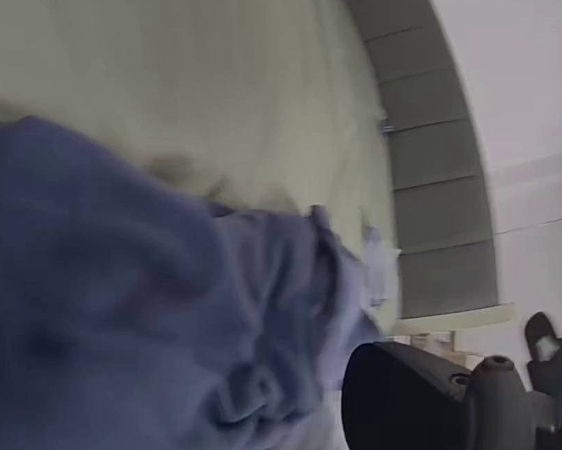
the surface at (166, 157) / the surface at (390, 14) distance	1189 mm
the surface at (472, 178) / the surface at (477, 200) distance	59 mm
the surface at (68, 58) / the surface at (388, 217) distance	905 mm
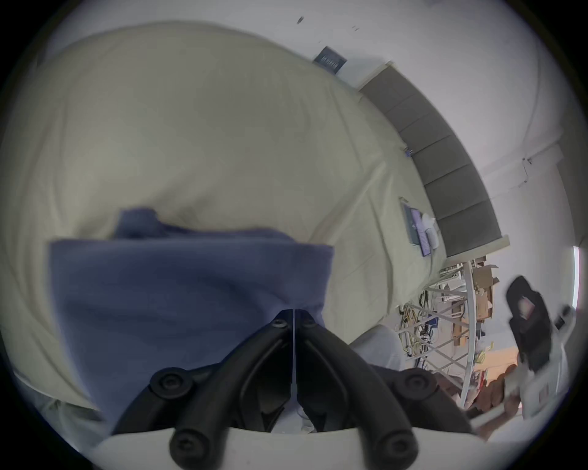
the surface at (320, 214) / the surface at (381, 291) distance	185 mm
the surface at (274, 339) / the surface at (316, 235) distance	198 mm
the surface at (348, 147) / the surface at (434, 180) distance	496 mm
